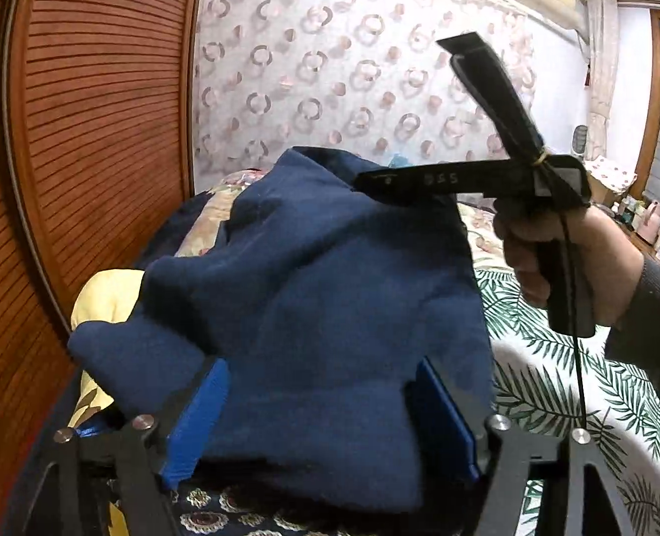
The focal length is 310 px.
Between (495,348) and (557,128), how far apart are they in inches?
93.80

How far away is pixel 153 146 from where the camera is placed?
2.409ft

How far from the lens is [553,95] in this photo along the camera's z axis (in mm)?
1507

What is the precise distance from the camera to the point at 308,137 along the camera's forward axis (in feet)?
5.993

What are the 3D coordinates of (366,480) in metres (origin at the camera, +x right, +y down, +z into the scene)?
(0.011, 0.063, 0.075)

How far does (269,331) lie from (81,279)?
0.620m

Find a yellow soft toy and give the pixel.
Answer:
[100, 302]

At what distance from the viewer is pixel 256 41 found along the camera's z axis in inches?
57.13

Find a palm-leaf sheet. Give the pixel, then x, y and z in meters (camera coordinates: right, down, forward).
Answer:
(572, 397), at (0.216, 0.110, 0.191)

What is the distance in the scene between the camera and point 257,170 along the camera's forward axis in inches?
50.55

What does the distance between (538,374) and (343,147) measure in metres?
1.869

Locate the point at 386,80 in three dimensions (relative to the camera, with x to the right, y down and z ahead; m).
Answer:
(0.349, -1.160, 1.619)

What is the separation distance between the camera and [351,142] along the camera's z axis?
6.064 feet

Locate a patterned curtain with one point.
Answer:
(354, 74)

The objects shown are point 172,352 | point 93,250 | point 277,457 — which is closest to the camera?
point 277,457

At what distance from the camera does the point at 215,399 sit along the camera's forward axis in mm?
92

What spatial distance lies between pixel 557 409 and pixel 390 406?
201 mm

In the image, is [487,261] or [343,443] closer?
[343,443]

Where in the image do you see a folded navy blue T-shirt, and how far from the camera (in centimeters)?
(319, 298), 13.1 centimeters

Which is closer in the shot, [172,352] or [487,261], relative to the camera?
[172,352]

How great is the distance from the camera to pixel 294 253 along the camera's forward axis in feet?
0.458
